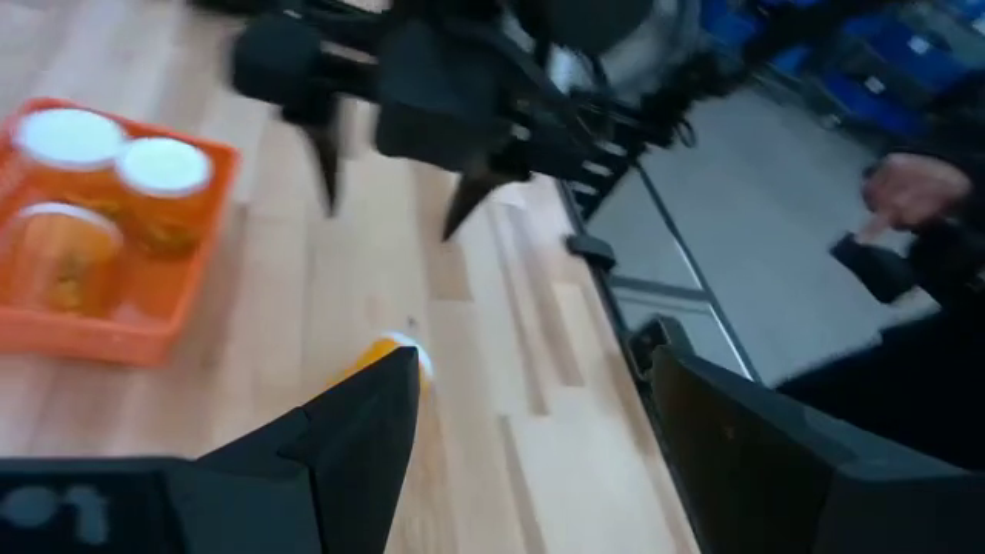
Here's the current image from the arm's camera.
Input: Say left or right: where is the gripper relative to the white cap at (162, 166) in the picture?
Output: right
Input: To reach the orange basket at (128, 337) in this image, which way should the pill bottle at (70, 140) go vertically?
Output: down
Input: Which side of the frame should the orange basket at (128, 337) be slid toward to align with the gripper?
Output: right
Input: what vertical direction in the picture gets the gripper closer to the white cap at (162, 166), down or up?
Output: up
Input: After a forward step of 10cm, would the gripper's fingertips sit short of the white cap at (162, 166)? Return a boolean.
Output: True
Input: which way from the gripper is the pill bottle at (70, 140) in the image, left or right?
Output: left
